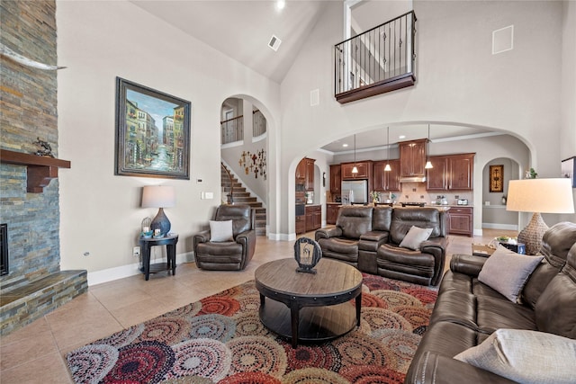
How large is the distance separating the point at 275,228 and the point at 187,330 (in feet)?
13.5

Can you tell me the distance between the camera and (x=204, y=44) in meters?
4.55

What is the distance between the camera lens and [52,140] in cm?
287

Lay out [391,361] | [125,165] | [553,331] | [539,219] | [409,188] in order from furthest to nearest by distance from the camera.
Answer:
[409,188] > [125,165] > [539,219] > [391,361] > [553,331]

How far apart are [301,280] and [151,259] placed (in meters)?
2.91

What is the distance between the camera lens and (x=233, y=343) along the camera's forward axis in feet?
6.29

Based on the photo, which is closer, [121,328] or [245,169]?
[121,328]

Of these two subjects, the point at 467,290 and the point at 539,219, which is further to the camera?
the point at 539,219

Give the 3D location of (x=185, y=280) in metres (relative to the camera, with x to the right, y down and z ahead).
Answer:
(-1.42, 1.23, 3.37)

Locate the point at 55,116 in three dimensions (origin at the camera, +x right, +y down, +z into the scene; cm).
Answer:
(-279, -91, 289)

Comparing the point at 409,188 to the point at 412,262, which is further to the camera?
the point at 409,188

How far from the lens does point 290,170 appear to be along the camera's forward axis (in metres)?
6.02

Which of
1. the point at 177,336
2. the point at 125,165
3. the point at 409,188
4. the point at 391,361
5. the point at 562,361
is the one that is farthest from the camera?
the point at 409,188

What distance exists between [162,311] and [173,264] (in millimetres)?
1185

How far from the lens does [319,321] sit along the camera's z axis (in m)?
2.13

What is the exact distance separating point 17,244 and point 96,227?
777 millimetres

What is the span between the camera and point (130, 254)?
3.57 meters

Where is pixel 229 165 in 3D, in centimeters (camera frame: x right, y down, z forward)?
(-220, -101, 902)

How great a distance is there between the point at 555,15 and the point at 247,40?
4719mm

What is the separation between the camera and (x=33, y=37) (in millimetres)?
2688

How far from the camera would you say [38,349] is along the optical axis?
6.15ft

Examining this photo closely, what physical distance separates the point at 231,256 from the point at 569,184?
3830 millimetres

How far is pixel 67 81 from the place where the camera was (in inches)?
118
